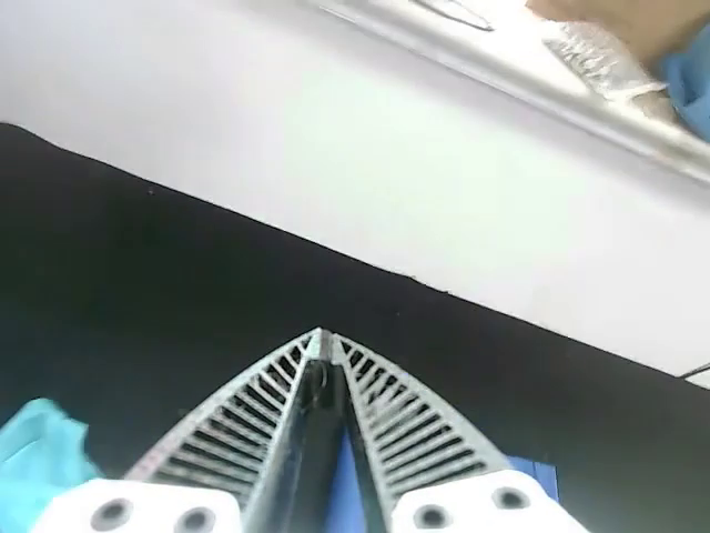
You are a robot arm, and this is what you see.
Distance of the spot at (565, 297) from the lens?
A) 941 mm
B) 316 mm
C) 1624 mm
D) 546 mm
D) 546 mm
Distance of the spot at (489, 67) from the lens?
A) 381 mm
B) 739 mm
A) 381 mm
Distance of the spot at (699, 128) from the lens?
A) 520 mm
B) 356 mm
C) 760 mm
B) 356 mm
Distance of the spot at (181, 459) from the lens?
A) 180 mm
B) 370 mm
C) 88 mm
C) 88 mm
Distance of the spot at (267, 282) from the lens?
A) 192 mm
B) 500 mm
C) 310 mm
D) 807 mm
B) 500 mm
